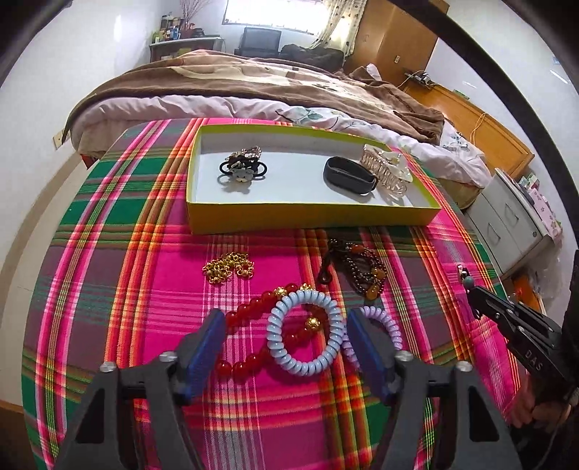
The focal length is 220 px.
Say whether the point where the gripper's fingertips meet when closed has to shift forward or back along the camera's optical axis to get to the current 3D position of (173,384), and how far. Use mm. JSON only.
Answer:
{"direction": "back", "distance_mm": 69}

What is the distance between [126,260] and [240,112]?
543mm

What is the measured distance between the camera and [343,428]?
106 mm

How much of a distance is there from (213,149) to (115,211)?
0.14m

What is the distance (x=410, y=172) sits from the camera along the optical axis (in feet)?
0.88

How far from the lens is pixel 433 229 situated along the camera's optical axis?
25.3 centimetres

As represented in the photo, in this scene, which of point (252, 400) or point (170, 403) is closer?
point (170, 403)

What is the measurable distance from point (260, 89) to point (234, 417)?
85.2 cm

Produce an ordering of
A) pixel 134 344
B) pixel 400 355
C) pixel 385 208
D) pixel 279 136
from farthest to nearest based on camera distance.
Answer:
pixel 279 136 → pixel 385 208 → pixel 134 344 → pixel 400 355

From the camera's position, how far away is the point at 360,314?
0.10 metres

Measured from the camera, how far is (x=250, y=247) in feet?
0.57

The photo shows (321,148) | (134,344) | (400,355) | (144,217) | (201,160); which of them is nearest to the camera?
(400,355)

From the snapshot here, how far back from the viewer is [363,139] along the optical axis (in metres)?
0.29

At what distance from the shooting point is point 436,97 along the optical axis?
48.02 inches

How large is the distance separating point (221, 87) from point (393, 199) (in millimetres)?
660

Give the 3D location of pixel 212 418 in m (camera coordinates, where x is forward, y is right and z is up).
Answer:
(0.097, -0.043, -0.096)

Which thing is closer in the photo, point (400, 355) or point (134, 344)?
point (400, 355)

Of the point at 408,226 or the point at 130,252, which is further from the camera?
the point at 408,226

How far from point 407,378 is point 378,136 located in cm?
73.6

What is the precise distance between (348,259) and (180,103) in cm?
61.9

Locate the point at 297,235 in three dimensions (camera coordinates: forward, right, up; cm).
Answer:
(19.3, 0.9, 1.5)

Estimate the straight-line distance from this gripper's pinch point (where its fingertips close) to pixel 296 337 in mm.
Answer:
20

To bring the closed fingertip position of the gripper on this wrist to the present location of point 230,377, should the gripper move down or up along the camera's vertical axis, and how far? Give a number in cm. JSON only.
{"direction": "down", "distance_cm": 4.0}

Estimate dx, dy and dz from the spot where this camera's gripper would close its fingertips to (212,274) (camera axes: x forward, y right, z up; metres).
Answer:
(0.021, -0.052, 0.019)

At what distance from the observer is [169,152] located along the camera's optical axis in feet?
0.77

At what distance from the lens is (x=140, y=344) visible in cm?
11.1

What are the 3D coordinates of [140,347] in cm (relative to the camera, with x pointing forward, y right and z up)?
(11.0, -9.3, -6.1)
